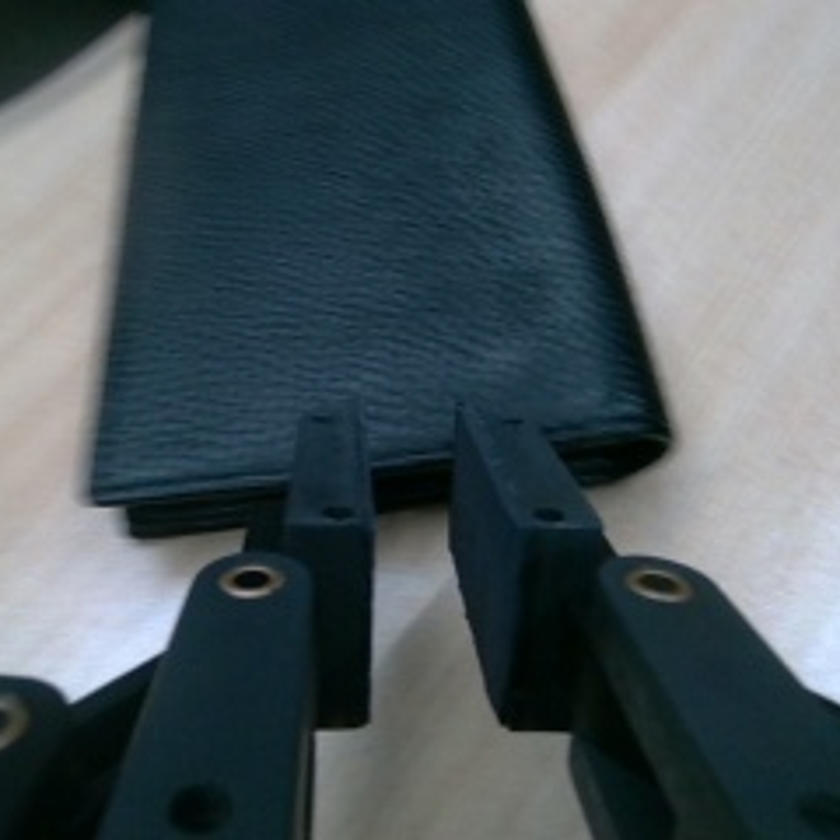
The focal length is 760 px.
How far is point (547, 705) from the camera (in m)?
0.078
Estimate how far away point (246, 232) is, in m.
0.160
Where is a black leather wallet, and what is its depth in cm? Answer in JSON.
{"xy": [369, 260], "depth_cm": 14.7}
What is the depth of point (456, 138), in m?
0.166
